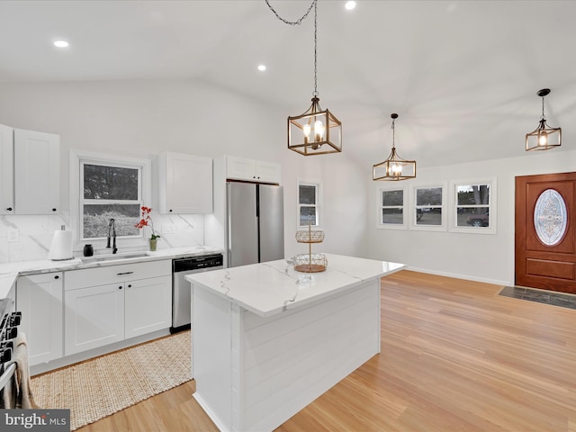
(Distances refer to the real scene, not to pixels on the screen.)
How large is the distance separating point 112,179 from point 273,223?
2.13 m

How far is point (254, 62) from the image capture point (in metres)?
3.48

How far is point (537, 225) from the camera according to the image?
4.82 metres

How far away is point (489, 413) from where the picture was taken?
1.92 metres

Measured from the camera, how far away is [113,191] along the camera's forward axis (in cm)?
341

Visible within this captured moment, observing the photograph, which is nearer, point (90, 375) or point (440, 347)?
point (90, 375)

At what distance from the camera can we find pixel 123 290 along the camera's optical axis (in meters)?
2.75

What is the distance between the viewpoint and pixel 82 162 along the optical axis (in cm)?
315

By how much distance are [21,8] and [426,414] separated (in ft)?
12.6

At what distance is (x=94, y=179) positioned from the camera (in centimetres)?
327

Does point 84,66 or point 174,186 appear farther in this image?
point 174,186

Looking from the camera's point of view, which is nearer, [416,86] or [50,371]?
[50,371]

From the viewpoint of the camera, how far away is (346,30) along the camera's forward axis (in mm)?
2916

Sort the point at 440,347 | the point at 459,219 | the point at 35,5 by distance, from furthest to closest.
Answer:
1. the point at 459,219
2. the point at 440,347
3. the point at 35,5

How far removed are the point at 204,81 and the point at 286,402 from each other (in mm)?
3993

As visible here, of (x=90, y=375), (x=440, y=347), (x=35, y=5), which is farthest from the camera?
(x=440, y=347)

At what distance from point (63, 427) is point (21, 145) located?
239cm

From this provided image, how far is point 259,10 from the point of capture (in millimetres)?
2561

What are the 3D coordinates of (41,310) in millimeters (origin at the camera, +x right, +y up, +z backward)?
(-2078, -801, -2330)

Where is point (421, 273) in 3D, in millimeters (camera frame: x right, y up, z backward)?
(2958, -1265, -6109)

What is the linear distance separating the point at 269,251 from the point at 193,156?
66.4 inches

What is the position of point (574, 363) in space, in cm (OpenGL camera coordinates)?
(263, -135, -253)

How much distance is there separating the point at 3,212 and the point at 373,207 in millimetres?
6489
